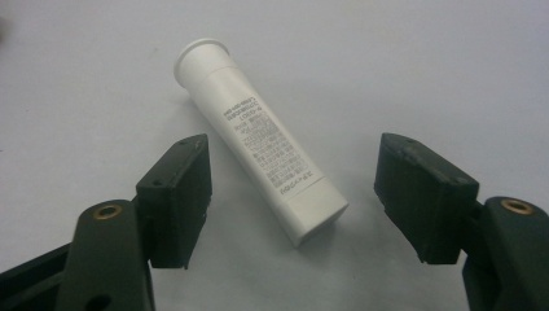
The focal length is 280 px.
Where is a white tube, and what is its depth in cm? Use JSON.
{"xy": [307, 204], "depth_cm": 8.6}
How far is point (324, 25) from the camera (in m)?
0.159
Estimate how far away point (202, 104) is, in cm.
11.1
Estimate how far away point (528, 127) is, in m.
0.122
